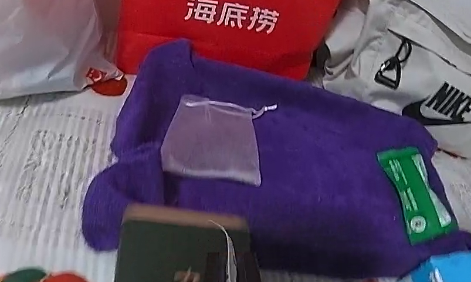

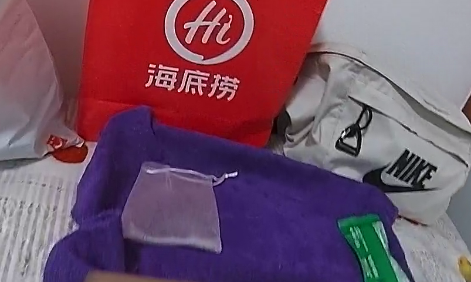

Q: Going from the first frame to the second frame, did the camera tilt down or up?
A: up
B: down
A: A
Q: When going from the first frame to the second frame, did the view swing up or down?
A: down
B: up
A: B
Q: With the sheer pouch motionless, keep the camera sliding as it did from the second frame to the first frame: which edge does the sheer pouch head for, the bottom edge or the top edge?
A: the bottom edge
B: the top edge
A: B
